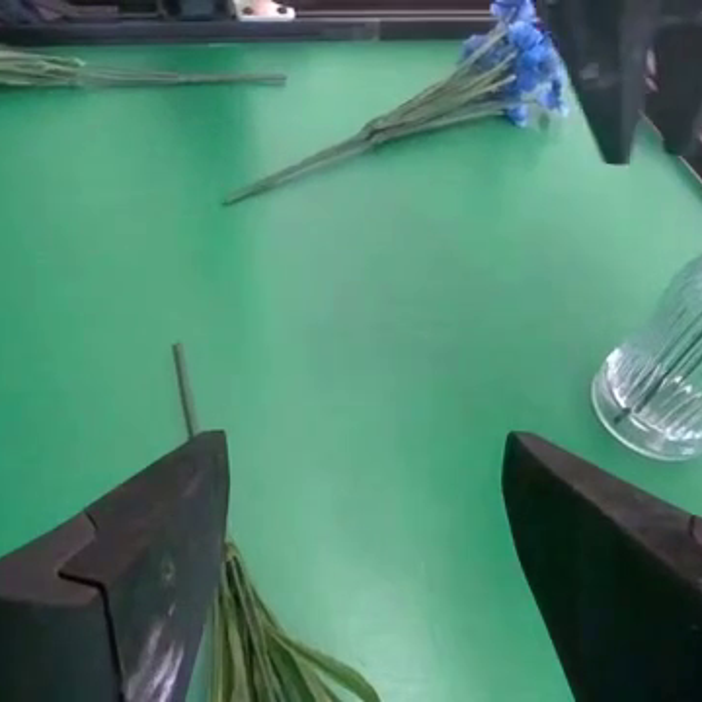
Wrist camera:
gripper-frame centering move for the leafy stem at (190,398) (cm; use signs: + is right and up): [-7.2, -7.8]
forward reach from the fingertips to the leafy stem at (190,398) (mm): 193
